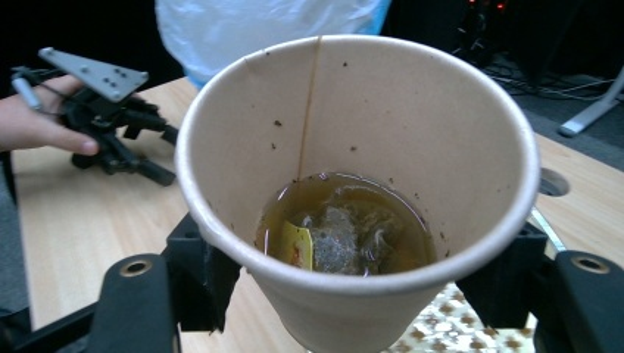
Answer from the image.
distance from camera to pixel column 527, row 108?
~165 centimeters
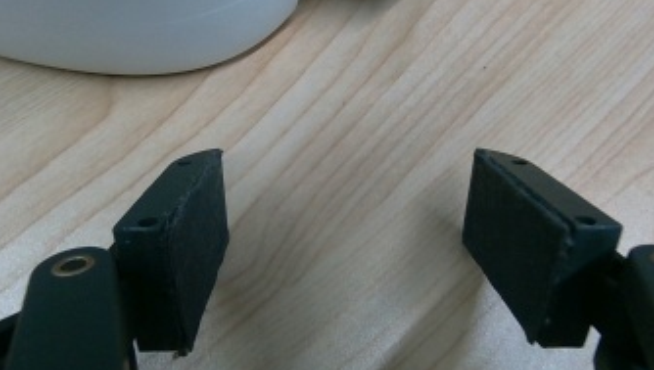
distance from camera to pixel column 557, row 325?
~7 centimeters
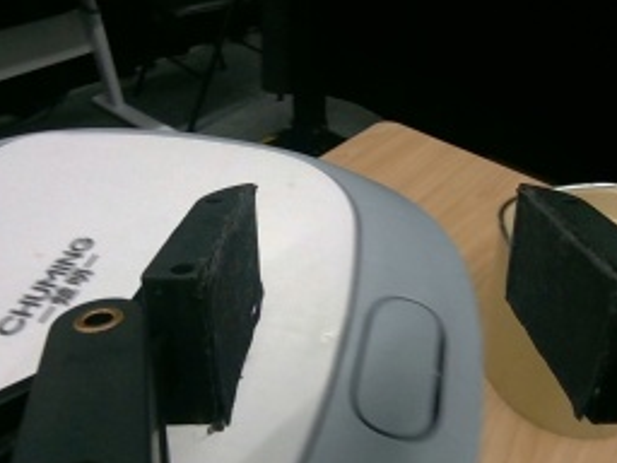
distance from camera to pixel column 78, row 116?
~213 centimeters
